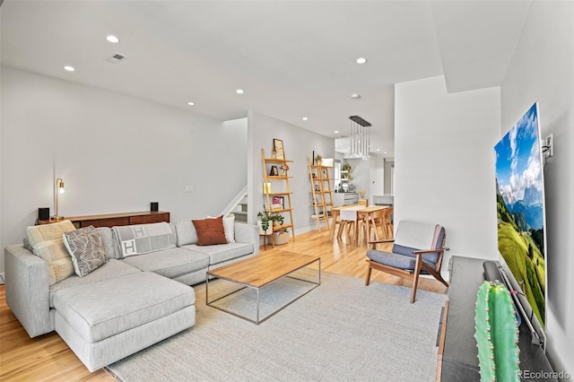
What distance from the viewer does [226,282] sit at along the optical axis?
3.55 meters

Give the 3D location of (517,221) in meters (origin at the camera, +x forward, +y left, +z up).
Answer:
(1.48, -1.21, -0.16)

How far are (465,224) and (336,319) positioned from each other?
2148mm

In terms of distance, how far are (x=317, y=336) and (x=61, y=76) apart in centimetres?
472

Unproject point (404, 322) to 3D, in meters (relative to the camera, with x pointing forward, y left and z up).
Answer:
(2.56, -1.08, -1.20)

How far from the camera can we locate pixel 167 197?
17.7 feet

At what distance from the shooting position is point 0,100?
356 centimetres

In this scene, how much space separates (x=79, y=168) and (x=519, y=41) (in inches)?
214

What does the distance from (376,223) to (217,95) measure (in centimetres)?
428

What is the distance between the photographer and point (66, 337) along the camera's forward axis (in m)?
2.05

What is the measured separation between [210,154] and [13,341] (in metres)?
4.54

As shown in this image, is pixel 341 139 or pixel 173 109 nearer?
pixel 173 109

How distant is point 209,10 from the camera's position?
236 centimetres

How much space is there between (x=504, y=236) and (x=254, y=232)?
2.95 metres

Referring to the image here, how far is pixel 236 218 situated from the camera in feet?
21.3

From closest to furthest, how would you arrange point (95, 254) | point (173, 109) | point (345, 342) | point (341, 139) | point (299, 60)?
point (345, 342), point (95, 254), point (299, 60), point (173, 109), point (341, 139)

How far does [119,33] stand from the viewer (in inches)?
110

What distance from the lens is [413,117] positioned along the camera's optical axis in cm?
386

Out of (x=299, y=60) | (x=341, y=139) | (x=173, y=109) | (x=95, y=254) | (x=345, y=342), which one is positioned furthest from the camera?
(x=341, y=139)

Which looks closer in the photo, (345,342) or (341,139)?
(345,342)

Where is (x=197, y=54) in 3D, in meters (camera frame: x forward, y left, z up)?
(3.17, 1.01, 1.54)

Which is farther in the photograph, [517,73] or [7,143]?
[7,143]

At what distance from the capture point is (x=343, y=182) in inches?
489
